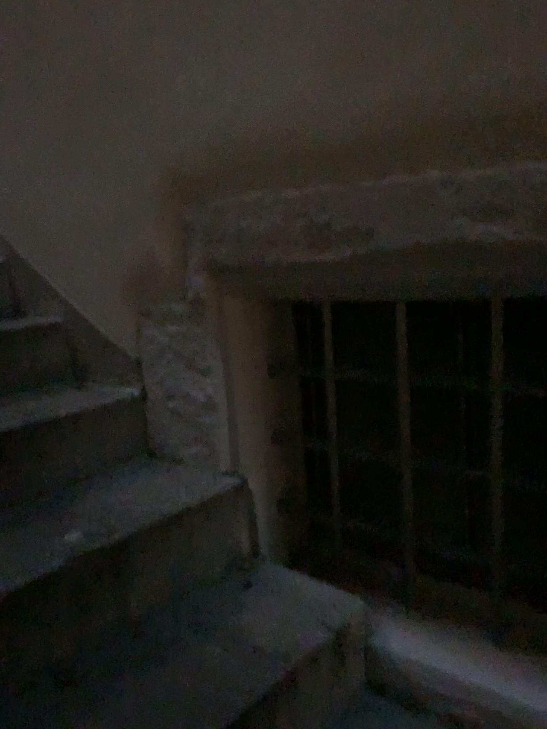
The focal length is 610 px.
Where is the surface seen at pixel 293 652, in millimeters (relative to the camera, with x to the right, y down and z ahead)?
(37, 516, 1067)

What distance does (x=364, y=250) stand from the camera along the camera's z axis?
3.44 feet

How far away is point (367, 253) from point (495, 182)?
0.81 feet

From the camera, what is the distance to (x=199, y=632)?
110 cm

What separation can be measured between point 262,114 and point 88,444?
838 millimetres

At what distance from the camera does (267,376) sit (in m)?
1.39

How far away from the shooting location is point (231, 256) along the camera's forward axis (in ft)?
4.11

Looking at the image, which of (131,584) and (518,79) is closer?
(518,79)

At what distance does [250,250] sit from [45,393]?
25.4 inches

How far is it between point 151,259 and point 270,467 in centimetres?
56

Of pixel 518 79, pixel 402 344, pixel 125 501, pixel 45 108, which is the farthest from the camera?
pixel 45 108

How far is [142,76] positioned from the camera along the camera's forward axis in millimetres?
1336

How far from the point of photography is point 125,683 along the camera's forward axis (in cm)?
98

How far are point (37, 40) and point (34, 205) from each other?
17.1 inches

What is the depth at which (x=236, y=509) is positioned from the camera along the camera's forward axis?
54.4 inches

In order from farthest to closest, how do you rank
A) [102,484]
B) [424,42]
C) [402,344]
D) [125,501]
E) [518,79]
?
1. [102,484]
2. [125,501]
3. [402,344]
4. [424,42]
5. [518,79]

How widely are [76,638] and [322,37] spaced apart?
1.11 metres

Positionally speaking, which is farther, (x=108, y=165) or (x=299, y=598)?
(x=108, y=165)

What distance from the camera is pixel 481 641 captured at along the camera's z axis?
1.11 meters

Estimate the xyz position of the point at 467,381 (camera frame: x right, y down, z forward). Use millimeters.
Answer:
(364, 47, 1141)

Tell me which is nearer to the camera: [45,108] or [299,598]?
[299,598]

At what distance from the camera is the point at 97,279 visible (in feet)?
5.23

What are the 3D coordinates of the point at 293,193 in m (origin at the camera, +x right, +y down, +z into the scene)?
(0.04, -0.30, 1.11)
